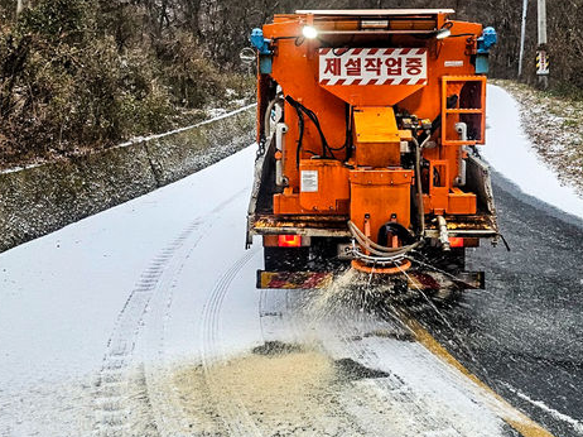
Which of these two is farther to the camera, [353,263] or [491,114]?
[491,114]

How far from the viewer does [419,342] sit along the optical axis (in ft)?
14.7

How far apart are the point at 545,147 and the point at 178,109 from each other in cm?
936

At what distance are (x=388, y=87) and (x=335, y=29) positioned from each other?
67 centimetres

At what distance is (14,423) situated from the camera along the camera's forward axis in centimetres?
346

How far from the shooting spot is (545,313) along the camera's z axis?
4946 millimetres

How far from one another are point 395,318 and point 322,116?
73.4 inches

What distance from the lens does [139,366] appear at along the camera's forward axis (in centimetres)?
412

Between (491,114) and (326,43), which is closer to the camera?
(326,43)

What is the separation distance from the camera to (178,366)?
412 cm

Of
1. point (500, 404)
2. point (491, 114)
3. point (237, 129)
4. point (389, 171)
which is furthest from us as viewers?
point (491, 114)

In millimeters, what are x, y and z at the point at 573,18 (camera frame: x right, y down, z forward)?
(13943, -9881, 29361)

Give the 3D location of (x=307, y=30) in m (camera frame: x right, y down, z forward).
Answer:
(0.13, -1.57, 5.08)

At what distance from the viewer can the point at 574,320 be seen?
4797 millimetres

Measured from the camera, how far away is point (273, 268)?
17.4ft

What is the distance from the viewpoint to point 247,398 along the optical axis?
145 inches

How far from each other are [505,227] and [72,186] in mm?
5601

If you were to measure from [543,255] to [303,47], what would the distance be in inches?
137

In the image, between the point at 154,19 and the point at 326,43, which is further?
the point at 154,19

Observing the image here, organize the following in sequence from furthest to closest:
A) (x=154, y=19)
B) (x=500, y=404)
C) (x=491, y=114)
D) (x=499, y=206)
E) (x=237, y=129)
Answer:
(x=154, y=19) → (x=491, y=114) → (x=237, y=129) → (x=499, y=206) → (x=500, y=404)

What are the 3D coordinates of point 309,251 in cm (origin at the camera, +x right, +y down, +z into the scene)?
(16, 28, 533)

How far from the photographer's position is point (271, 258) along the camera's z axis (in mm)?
5320

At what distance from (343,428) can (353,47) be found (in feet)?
10.6
